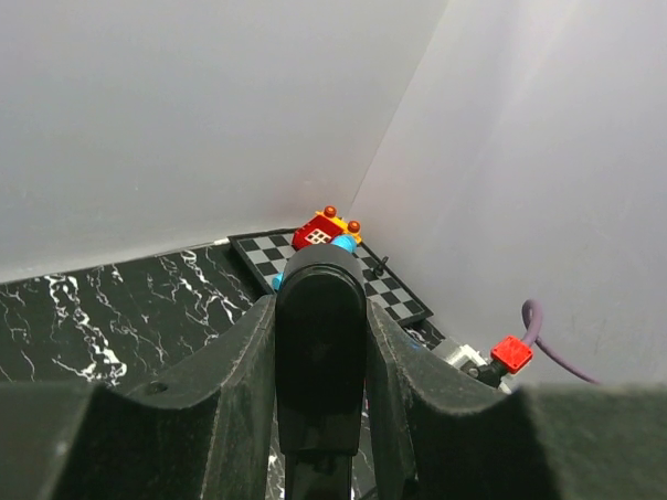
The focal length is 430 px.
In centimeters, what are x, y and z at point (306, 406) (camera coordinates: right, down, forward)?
(-0.9, 5.0, 13.7)

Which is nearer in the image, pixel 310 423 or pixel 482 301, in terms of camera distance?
pixel 310 423

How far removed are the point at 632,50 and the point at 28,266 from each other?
0.94 metres

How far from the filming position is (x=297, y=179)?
91.2 centimetres

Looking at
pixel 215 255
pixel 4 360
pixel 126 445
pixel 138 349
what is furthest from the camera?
pixel 215 255

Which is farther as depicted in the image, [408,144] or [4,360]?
[408,144]

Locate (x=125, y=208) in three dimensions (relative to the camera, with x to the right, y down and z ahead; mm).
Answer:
(-337, -68, 694)

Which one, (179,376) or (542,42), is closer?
(179,376)

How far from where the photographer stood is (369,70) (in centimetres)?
83.2

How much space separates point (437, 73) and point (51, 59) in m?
0.66

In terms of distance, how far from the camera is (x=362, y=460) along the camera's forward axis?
23.42 inches

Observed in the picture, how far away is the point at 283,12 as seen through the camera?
65.1 cm

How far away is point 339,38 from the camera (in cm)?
74.5

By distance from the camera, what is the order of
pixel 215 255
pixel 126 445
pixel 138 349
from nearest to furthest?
1. pixel 126 445
2. pixel 138 349
3. pixel 215 255

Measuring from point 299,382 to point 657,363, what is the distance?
72.6cm

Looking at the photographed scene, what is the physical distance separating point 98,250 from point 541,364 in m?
0.79

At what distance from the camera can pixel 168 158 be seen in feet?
2.25

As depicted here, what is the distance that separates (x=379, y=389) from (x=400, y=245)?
0.87 metres

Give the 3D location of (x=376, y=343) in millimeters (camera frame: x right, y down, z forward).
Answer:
(11, 25, 114)

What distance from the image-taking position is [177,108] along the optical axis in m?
0.64

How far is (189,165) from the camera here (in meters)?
0.72

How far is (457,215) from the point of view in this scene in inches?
33.67

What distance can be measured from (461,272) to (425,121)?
0.32 metres
